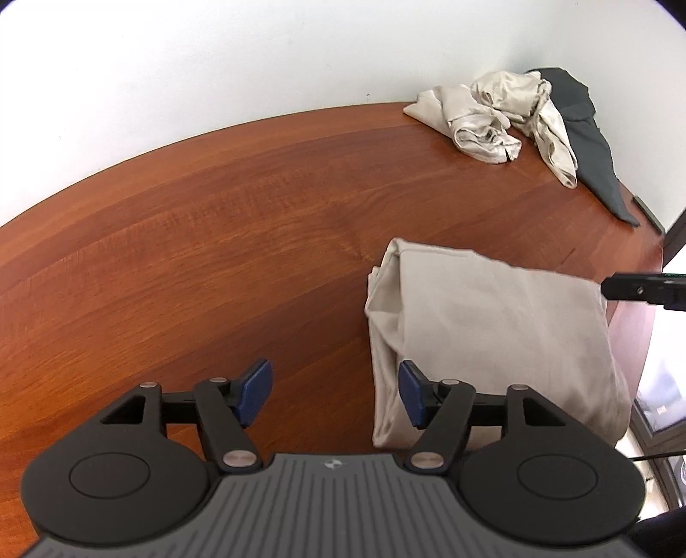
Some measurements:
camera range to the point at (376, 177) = 0.41 meters
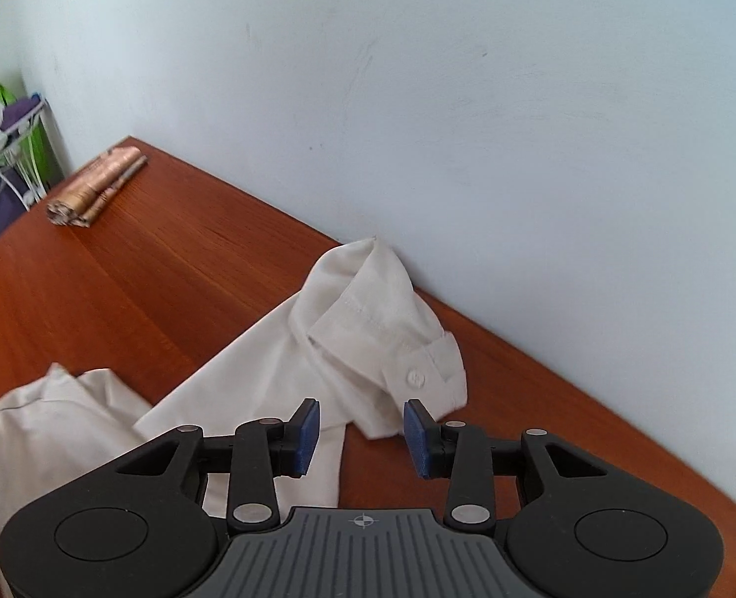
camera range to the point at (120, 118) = 0.52 meters
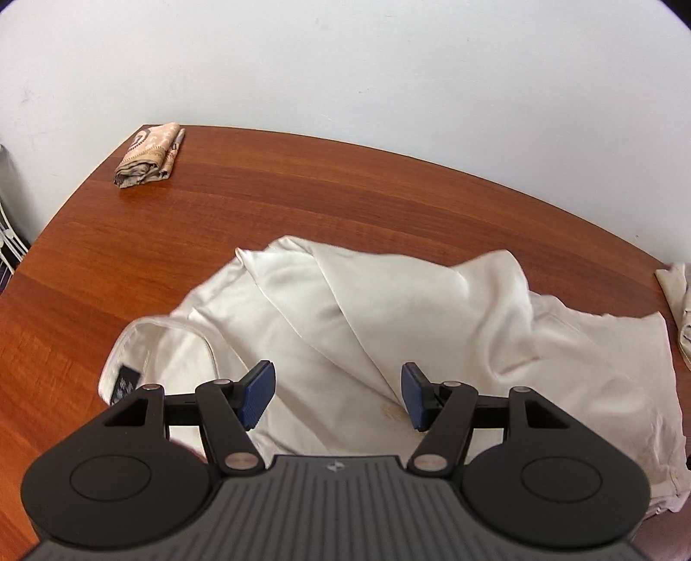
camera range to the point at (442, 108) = 0.37 meters
